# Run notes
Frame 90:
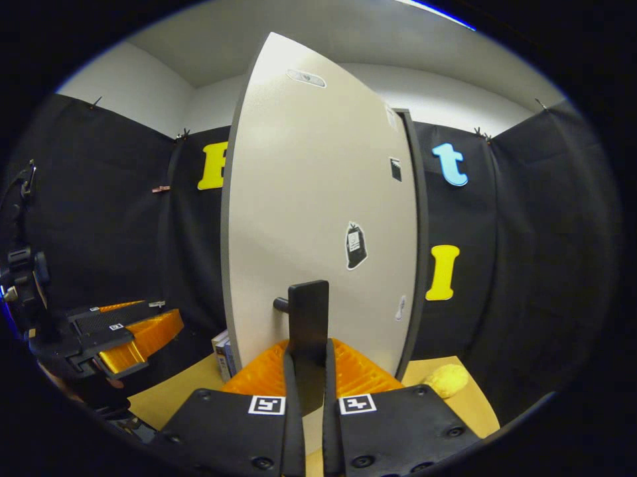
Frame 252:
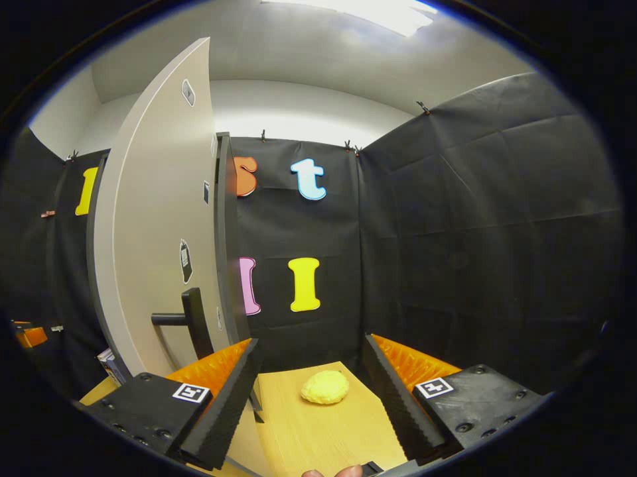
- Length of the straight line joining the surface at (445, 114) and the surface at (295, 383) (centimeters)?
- That's roughly 133.6 cm.
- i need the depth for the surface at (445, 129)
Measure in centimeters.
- Roughly 62.5 cm.
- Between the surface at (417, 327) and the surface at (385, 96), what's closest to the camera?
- The nearer one is the surface at (417, 327).
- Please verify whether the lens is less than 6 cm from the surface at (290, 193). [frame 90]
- No.
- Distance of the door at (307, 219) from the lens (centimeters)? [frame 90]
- It's roughly 15.9 cm from the lens.
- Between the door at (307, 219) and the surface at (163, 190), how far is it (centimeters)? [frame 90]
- Somewhere around 105.9 cm.
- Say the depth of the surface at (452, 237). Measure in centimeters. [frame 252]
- I'd say 65.1 cm.
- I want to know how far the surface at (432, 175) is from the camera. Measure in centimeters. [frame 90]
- The surface at (432, 175) sits about 87.0 cm away.
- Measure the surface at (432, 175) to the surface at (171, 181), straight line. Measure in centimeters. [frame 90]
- 128.7 cm
